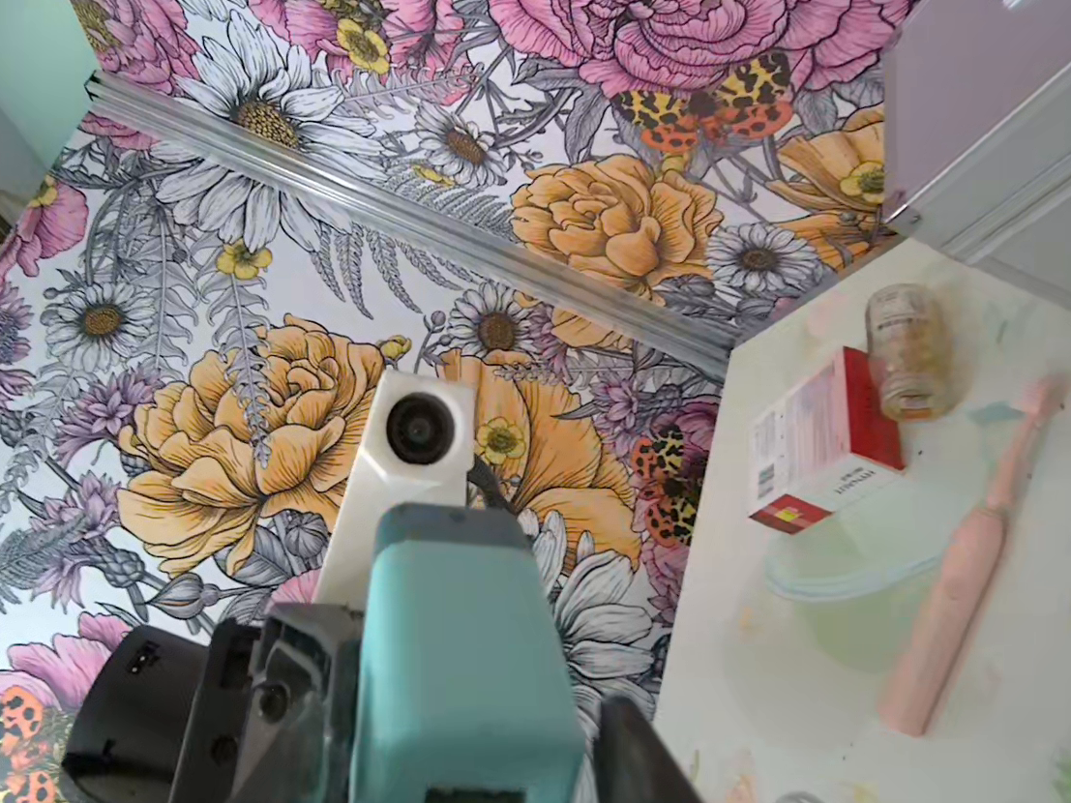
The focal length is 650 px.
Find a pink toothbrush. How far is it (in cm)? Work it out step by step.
Position in the image: (912, 692)
Endpoints: (895, 729), (1055, 377)
Apparent size = sqrt((1055 - 895)^2 + (729 - 377)^2) = 387 px
Actual size: about 22.6 cm
Depth = focal length * actual size / apparent size = 650 * 22.6 / 387 = 38.0 cm
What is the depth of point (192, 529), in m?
0.771
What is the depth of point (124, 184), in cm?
90.9
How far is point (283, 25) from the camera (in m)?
0.695
